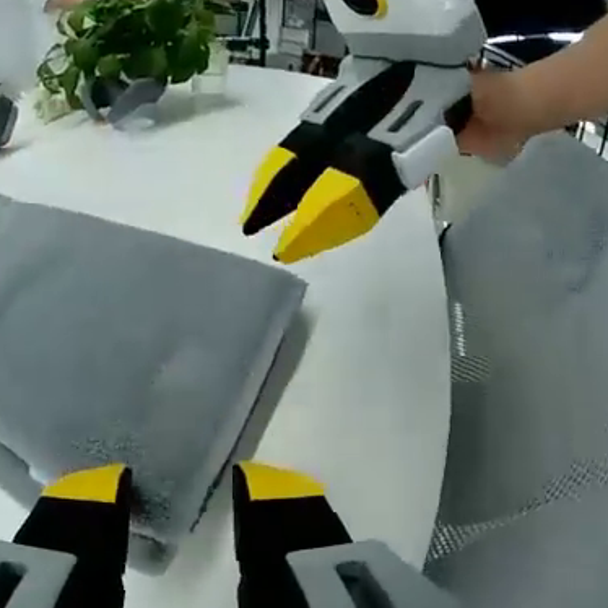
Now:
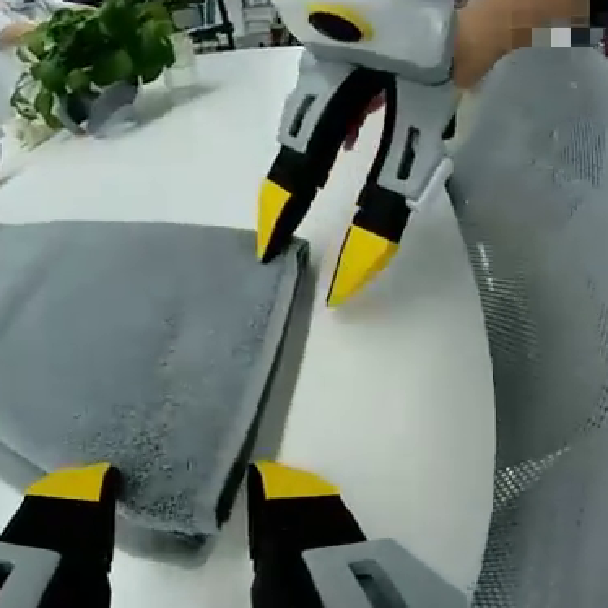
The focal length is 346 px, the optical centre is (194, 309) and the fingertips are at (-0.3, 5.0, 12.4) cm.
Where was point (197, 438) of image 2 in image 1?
[179, 453]
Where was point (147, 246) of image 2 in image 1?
[151, 257]
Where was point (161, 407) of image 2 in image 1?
[147, 421]
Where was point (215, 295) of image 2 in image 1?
[211, 323]
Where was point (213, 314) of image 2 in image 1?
[207, 342]
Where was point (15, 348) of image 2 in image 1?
[7, 336]
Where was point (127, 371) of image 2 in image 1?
[119, 382]
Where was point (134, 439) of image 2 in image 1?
[118, 446]
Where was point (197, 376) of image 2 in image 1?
[185, 398]
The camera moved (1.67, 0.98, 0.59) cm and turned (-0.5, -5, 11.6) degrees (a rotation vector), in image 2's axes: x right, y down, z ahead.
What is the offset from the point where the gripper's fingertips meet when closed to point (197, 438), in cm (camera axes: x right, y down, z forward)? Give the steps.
Same point in image 1: (179, 453)
Lens distortion: small
Corrected for the turn = (179, 453) rotated by (0.5, 5, -11.6) degrees = (238, 447)
Disparity in x = 238 - 197 = 41 px
Pixels from centre = 238 - 194 = 44 px
Depth = (focal length * move right - pixels from centre * move ahead) / disparity = (346 * 1.67 - 44 * 0.59) / 41 = (577.82 - 25.96) / 41 = 551.86 / 41 = 13.5 cm
Right of the camera: about 0.1 cm
Down from the camera: about 5.3 cm
From the fingertips = (right, down, depth) - fingertips = (0.1, 5.3, 13.5) - (-0.3, 5.0, 12.4) = (0.4, 0.3, 1.1) cm
Would the fingertips close on that exact spot? maybe
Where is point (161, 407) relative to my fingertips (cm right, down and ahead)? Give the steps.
Same point in image 1: (147, 421)
Lens distortion: small
Corrected for the turn = (147, 421) rotated by (0.5, 5, -11.6) degrees = (200, 421)
Disparity in x = 200 - 161 = 39 px
Pixels from centre = 200 - 194 = 6 px
Depth = (focal length * move right - pixels from centre * move ahead) / disparity = (346 * 1.67 - 6 * 0.59) / 39 = (577.82 - 3.54) / 39 = 574.28 / 39 = 14.7 cm
Right of the camera = (x - centre x) * depth / focal length = (161 - 194) * 14.7 / 346 = -1.4 cm
Down from the camera = (y - centre y) * depth / focal length = (407 - 309) * 14.7 / 346 = 4.2 cm
From the fingertips = (right, down, depth) - fingertips = (-1.4, 4.2, 14.7) - (-0.3, 5.0, 12.4) = (-1.1, -0.8, 2.3) cm
Would the fingertips close on that exact spot? no
